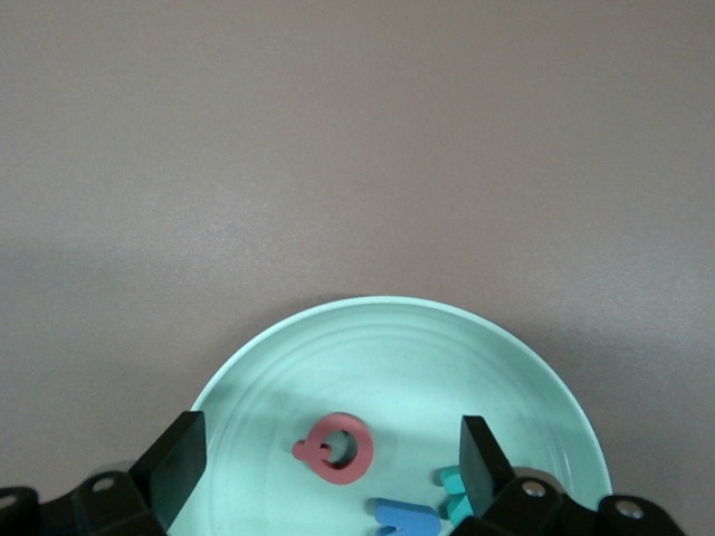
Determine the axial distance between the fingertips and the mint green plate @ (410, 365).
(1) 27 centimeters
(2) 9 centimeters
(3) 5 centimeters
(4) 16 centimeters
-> 3
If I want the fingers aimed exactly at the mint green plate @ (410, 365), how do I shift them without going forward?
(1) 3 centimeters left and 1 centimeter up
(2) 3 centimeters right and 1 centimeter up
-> 2
